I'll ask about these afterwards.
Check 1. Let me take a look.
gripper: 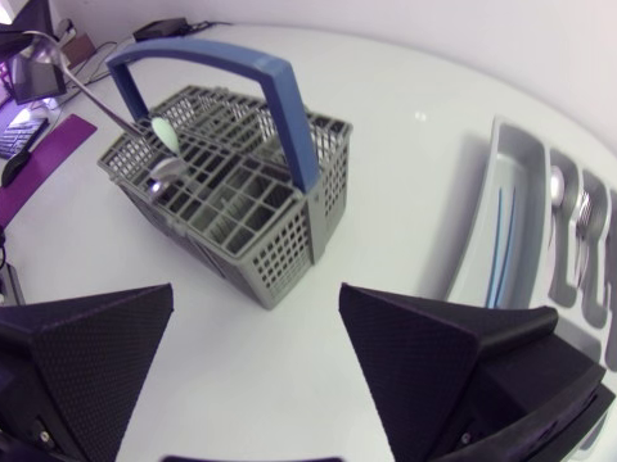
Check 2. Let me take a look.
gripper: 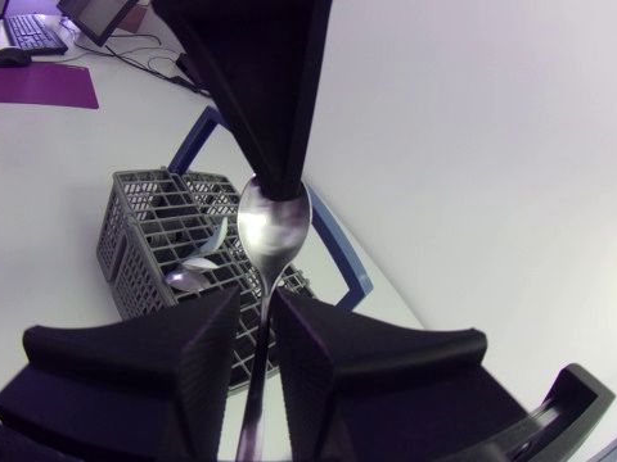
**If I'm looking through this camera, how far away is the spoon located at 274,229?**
5 inches or so.

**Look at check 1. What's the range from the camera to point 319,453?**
It's 8 inches away.

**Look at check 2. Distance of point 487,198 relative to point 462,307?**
Just about 11 inches.

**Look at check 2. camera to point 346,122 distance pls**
Somewhere near 31 inches.

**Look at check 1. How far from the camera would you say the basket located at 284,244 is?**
It's 9 inches away.

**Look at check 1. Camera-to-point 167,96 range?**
About 21 inches.

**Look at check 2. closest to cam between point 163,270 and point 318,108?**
Looks like point 163,270.

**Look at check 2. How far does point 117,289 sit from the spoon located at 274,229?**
I get 9 inches.

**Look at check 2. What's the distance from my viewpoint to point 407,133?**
About 27 inches.

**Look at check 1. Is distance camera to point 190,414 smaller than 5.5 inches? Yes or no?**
No

